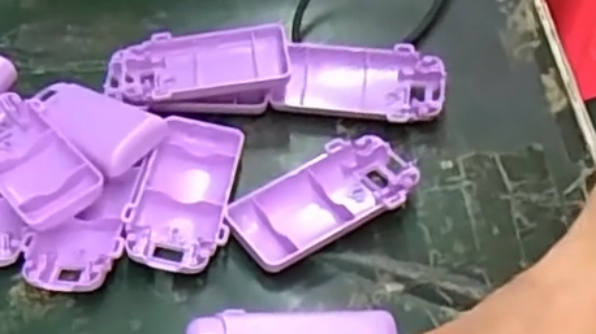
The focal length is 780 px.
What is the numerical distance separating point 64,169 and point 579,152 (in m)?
0.270

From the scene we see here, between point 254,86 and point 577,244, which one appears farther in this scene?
point 254,86

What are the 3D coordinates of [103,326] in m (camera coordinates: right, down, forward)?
(-0.091, 0.075, 0.357)

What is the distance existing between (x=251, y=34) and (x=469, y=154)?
0.138m

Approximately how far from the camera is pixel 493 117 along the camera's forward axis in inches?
17.79

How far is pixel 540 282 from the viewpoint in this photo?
0.860ft

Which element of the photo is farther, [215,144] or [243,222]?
[215,144]

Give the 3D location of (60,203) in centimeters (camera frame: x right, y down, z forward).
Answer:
(-11.8, 1.8, 37.8)

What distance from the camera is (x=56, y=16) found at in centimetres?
52.3

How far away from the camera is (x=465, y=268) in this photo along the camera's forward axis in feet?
1.244

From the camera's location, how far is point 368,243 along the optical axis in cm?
39.1

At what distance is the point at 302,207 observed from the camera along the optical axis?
0.397m

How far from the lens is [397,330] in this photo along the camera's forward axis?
1.144ft

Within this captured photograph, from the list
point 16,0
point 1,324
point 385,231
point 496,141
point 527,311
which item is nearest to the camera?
point 527,311

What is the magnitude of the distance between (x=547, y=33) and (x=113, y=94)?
26.6cm

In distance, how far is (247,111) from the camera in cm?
44.7

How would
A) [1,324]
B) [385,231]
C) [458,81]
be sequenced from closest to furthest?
[1,324], [385,231], [458,81]

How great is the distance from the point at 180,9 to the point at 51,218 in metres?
0.211

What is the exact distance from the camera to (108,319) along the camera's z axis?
36.0 centimetres

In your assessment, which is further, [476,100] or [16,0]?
[16,0]

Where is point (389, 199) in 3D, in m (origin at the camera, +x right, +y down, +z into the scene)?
(0.043, 0.016, 0.391)

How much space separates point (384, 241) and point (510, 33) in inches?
7.21

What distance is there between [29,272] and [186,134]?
11.6cm
